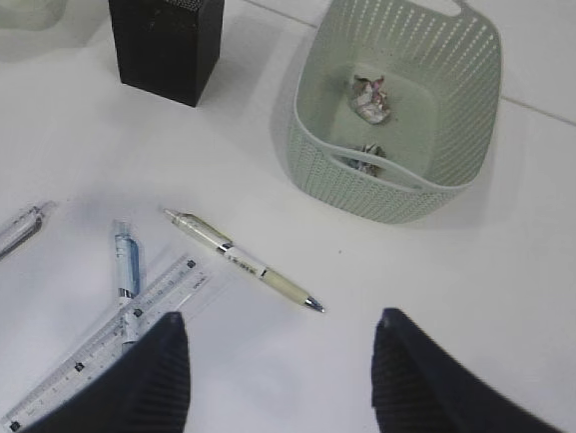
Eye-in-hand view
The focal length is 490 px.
From the wrist camera view, how far is the ruler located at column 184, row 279 from the fingertips in centimeters? Answer in a sentence. Answer: It measures 26.4 cm.
Forward distance along the gripper's axis, fingertips to the black pen holder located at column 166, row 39 in centimeters? Tell me briefly. Answer: Still 31.6 cm.
Lateral offset, tool tip to the black pen holder in centimeters? Tell me briefly. Answer: Just about 8.3 cm left.
